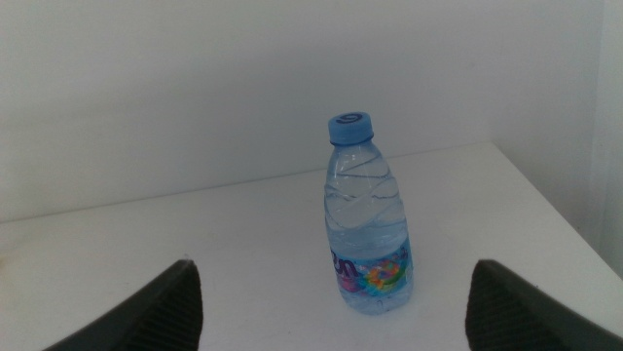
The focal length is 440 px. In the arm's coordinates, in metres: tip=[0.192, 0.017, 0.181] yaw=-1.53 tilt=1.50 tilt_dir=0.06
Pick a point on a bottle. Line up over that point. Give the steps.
Bottle: at (364, 213)
Spot straight below the gripper: below the picture
Error right in the picture ~ 0.018 m
Error up in the picture ~ 0.195 m
Picture right, in the arm's axes = (cos(yaw), sin(yaw)) = (cos(-1.53), sin(-1.53)) = (0.041, -0.999)
Picture up, in the arm's axes = (-sin(yaw), cos(yaw)) = (0.999, 0.041)
Move = error right * picture right + error up * picture up = 0.018 * (0.041, -0.999) + 0.195 * (0.999, 0.041) = (0.196, -0.010) m
Target = tip + move = (0.192, 0.017) + (0.196, -0.010) = (0.388, 0.007) m
Length of the move = sqrt(0.196**2 + (-0.010)**2) = 0.196 m
Already lined up (within 0.02 m)? 0.196 >= 0.02, so no
